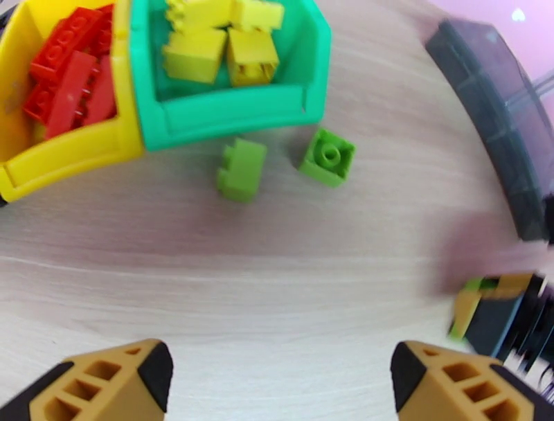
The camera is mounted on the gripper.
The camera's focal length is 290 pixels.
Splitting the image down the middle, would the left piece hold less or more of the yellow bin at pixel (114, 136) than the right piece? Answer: More.
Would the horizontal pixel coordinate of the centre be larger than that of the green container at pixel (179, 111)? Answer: Yes.
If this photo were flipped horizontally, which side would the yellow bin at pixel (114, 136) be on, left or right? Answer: Right.
